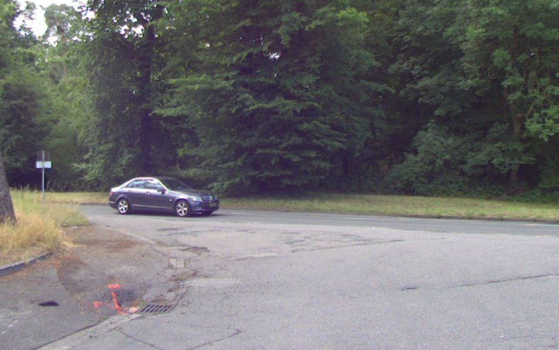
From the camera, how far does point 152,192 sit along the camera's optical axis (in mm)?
21823

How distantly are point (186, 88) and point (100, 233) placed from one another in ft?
40.3

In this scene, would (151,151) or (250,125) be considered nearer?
(250,125)

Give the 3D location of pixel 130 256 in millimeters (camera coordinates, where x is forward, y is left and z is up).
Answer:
(11855, 2971, -1573)

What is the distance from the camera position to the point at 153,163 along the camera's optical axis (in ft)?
129

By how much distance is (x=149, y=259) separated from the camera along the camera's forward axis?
1175 cm

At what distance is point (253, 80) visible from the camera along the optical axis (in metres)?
26.9

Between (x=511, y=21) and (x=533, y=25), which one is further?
(x=511, y=21)

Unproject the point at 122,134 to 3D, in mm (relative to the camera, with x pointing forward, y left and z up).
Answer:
(33467, 8880, 2242)

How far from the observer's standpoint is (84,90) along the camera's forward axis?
1356 inches

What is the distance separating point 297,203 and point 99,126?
14.7 m

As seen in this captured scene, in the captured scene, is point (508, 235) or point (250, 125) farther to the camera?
point (250, 125)

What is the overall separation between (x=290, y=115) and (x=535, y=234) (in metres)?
12.1

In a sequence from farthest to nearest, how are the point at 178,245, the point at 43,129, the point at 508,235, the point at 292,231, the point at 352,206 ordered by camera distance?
the point at 43,129, the point at 352,206, the point at 292,231, the point at 508,235, the point at 178,245

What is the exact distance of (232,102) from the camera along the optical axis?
99.7ft

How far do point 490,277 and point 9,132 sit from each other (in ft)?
114

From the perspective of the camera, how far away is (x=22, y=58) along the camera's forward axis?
47591 millimetres

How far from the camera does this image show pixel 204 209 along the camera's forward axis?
70.7 feet

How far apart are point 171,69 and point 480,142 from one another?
53.9 ft

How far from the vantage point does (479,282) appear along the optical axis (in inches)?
367

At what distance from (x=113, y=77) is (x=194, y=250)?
19.7 metres

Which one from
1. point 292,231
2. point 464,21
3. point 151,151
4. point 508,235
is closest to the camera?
point 508,235

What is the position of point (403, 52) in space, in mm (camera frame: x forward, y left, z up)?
(34737, -6521, 6394)
